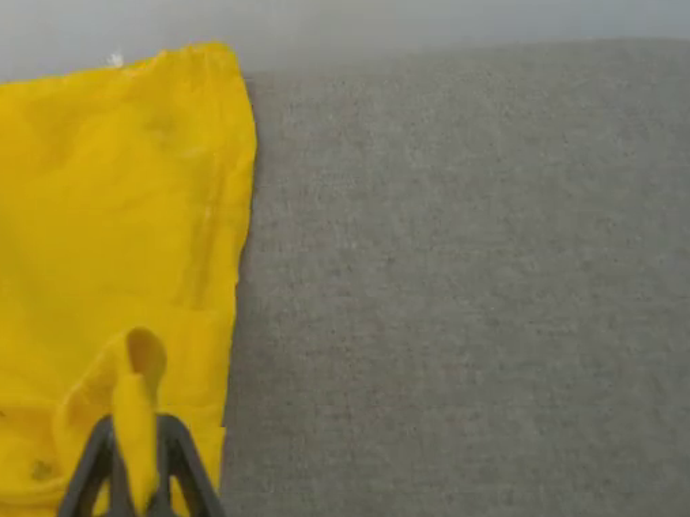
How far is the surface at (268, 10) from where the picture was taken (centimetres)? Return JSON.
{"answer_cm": 43.9}
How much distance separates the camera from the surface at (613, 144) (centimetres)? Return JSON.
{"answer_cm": 31.6}
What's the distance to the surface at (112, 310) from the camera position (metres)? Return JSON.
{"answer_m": 0.210}
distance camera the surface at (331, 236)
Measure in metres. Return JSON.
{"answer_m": 0.258}
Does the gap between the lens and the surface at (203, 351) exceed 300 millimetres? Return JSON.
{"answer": false}
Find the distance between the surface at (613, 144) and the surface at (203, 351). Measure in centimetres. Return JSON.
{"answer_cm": 19.6}
